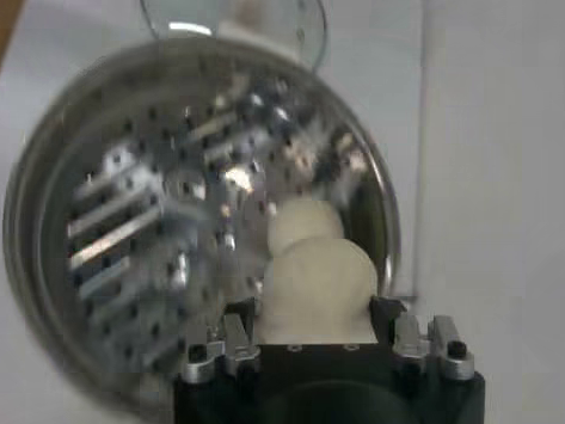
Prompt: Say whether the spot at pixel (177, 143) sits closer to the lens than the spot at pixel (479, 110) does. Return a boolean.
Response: true

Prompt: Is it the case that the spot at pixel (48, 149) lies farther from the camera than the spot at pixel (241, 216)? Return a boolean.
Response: false

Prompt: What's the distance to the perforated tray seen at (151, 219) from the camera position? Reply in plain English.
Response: The distance from the camera to the perforated tray seen at (151, 219) is 343 millimeters.

